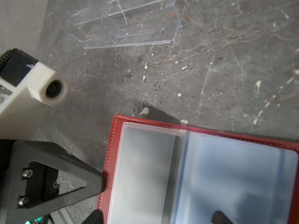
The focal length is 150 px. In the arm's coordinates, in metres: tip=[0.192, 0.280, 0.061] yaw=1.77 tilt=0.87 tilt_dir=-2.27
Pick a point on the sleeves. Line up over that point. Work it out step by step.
Sleeves: at (243, 182)
Going straight down, the gripper lands at: (186, 201)
Offset right in the image ≈ 0.045 m
Offset up in the image ≈ 0.019 m
Image right, in the arm's axes = (cos(yaw), sin(yaw)) = (cos(1.77), sin(1.77)) = (-0.198, 0.980)
Image up, in the arm's axes = (-sin(yaw), cos(yaw)) = (-0.980, -0.198)
Move = offset right · image right + offset up · image up = 0.045 · (-0.198, 0.980) + 0.019 · (-0.980, -0.198) = (-0.028, 0.040) m
New position = tip + move = (0.192, 0.280) + (-0.028, 0.040) = (0.164, 0.320) m
Length of the move = √((-0.028)² + 0.040²) = 0.049 m
Lined up to begin with (within 0.02 m)? 0.049 ≥ 0.02, so no
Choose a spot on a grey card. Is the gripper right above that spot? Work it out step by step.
Grey card: at (145, 178)
Going straight down, the gripper lands at: (186, 201)
Offset right in the image ≈ -0.033 m
Offset up in the image ≈ 0.018 m
Image right, in the arm's axes = (cos(yaw), sin(yaw)) = (cos(1.77), sin(1.77)) = (-0.198, 0.980)
Image up, in the arm's axes = (-sin(yaw), cos(yaw)) = (-0.980, -0.198)
Move = offset right · image right + offset up · image up = -0.033 · (-0.198, 0.980) + 0.018 · (-0.980, -0.198) = (-0.011, -0.036) m
New position = tip + move = (0.192, 0.280) + (-0.011, -0.036) = (0.181, 0.244) m
Length of the move = √((-0.011)² + (-0.036)²) = 0.038 m
Lined up (within 0.02 m)? 0.038 ≥ 0.02, so no
